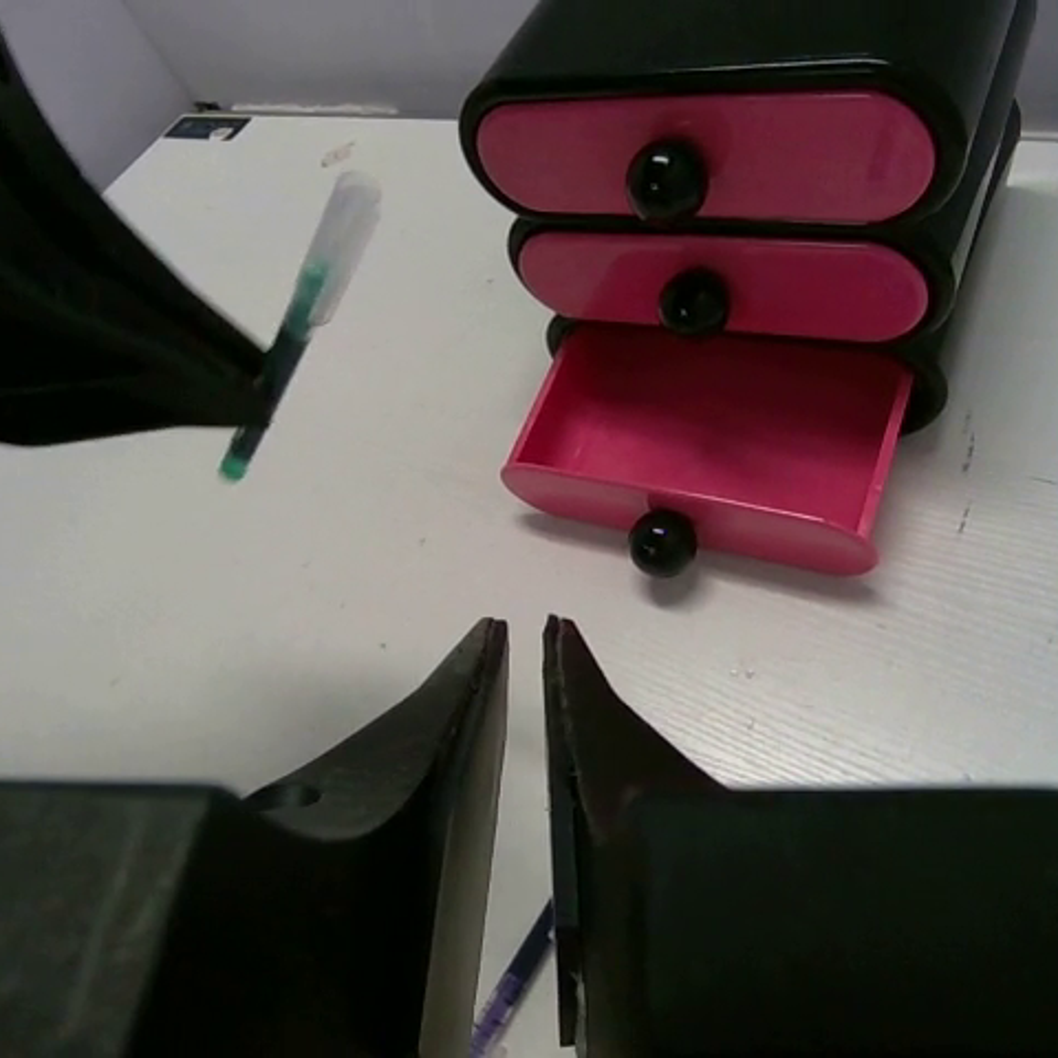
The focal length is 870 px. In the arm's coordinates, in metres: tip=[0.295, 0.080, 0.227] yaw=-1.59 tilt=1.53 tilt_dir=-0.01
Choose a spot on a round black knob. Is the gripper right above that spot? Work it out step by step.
Round black knob: at (662, 538)
Spot straight below the gripper: (715, 923)
Error right in the image ≈ -0.003 m
Error up in the image ≈ 0.149 m
Image right, in the arm's axes = (cos(yaw), sin(yaw)) = (cos(-1.59), sin(-1.59)) = (-0.019, -1.000)
Image up, in the arm's axes = (-sin(yaw), cos(yaw)) = (1.000, -0.019)
Move = error right · image right + error up · image up = -0.003 · (-0.019, -1.000) + 0.149 · (1.000, -0.019) = (0.149, 0.000) m
Goal = tip + move = (0.295, 0.080) + (0.149, 0.000) = (0.444, 0.080) m
Length of the move = √(0.149² + 0.000²) = 0.149 m
Lined up (within 0.02 m)? 0.149 ≥ 0.02, so no
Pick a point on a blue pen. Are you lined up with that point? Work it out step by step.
Blue pen: at (521, 975)
Spot straight below the gripper: (715, 923)
Error right in the image ≈ -0.074 m
Error up in the image ≈ -0.014 m
Image right, in the arm's axes = (cos(yaw), sin(yaw)) = (cos(-1.59), sin(-1.59)) = (-0.019, -1.000)
Image up, in the arm's axes = (-sin(yaw), cos(yaw)) = (1.000, -0.019)
Move = error right · image right + error up · image up = -0.074 · (-0.019, -1.000) + (-0.014) · (1.000, -0.019) = (-0.013, 0.074) m
Goal = tip + move = (0.295, 0.080) + (-0.013, 0.074) = (0.282, 0.154) m
Length of the move = √((-0.013)² + 0.074²) = 0.075 m
Lined up (within 0.02 m)? 0.075 ≥ 0.02, so no
